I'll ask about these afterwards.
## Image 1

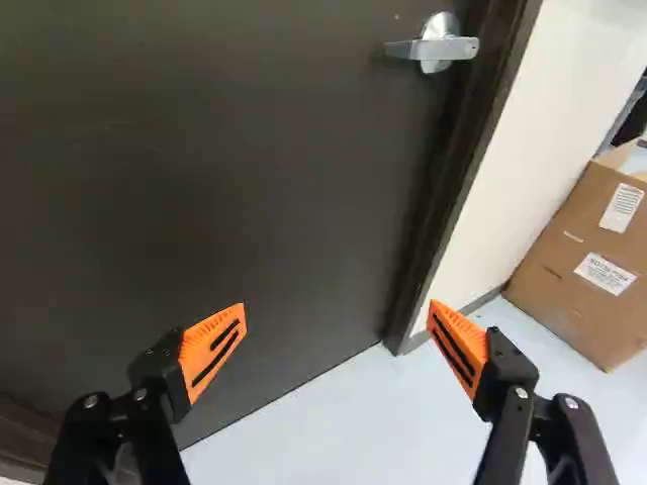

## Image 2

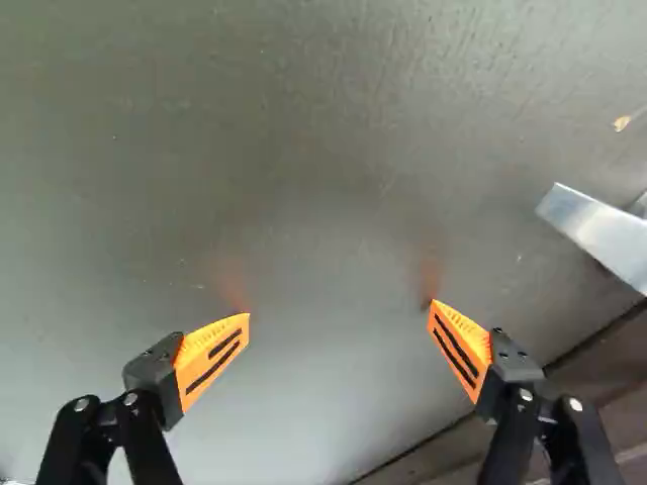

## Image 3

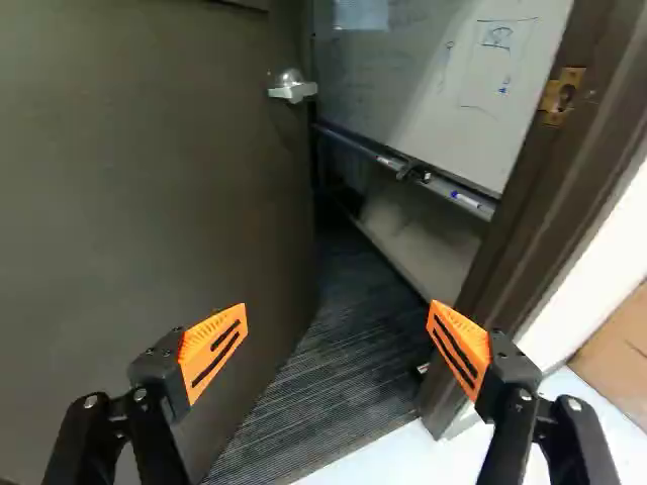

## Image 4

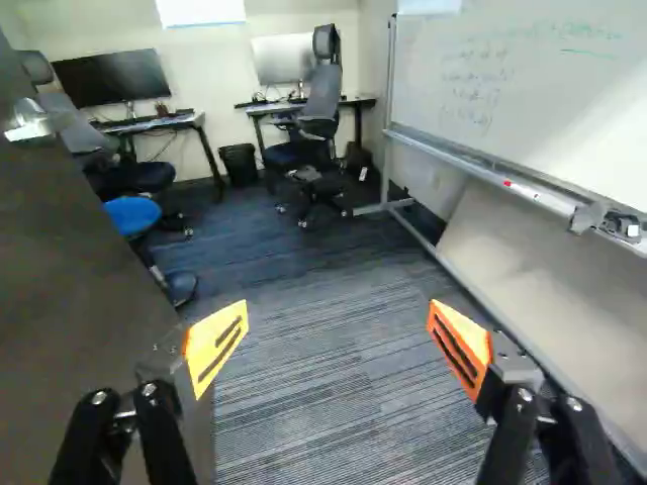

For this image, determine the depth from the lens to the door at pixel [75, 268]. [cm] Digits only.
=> 46.1
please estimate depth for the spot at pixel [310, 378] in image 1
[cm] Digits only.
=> 94.1
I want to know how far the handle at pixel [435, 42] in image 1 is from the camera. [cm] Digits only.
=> 32.9
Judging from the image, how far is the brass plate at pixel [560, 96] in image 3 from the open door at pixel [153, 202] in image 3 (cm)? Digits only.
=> 63.7
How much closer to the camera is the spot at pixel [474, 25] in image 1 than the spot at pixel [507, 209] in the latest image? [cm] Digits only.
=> 64.7
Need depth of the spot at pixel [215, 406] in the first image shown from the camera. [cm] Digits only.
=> 69.8
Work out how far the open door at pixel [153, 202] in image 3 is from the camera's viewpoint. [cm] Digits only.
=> 42.2
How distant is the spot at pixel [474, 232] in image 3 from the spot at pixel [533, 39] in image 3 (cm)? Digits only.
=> 62.6
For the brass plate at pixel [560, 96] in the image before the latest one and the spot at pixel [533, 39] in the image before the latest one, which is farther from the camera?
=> spot at pixel [533, 39] in the image before the latest one
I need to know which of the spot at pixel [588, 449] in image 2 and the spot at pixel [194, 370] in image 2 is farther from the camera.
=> spot at pixel [194, 370] in image 2
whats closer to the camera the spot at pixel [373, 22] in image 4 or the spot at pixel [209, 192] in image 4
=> spot at pixel [373, 22] in image 4
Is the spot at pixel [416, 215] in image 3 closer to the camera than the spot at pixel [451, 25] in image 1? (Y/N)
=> N
